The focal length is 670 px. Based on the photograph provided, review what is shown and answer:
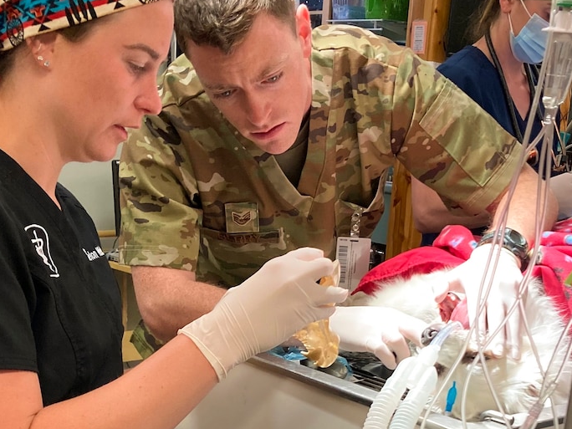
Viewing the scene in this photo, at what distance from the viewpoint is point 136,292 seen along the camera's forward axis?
1203 mm

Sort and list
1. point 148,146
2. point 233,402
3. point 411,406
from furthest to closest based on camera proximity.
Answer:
point 148,146 → point 233,402 → point 411,406

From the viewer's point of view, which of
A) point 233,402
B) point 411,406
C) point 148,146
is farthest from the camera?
point 148,146

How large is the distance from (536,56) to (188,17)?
106 cm

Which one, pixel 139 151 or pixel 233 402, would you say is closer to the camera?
pixel 233 402

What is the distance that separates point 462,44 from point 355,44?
1721 mm

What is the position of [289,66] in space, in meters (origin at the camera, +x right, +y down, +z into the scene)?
(0.01, -0.25, 1.15)

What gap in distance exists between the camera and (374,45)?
1.39m

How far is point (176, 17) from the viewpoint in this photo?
110 centimetres

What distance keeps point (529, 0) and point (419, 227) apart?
68 cm

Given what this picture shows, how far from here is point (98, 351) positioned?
812mm

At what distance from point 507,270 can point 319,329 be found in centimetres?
30

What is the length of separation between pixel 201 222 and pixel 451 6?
1.97 m

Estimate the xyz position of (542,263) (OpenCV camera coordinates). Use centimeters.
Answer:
(39, 7, 103)

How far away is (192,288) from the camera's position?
111cm

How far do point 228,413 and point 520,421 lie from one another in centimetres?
40

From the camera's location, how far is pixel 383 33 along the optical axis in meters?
3.34

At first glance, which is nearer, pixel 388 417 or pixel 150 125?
pixel 388 417

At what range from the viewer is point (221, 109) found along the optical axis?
46.6 inches

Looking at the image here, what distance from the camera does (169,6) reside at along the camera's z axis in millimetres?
867

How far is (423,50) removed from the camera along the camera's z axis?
289cm

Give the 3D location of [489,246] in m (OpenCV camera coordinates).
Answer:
(0.32, 0.05, 1.06)

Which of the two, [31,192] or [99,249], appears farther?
[99,249]
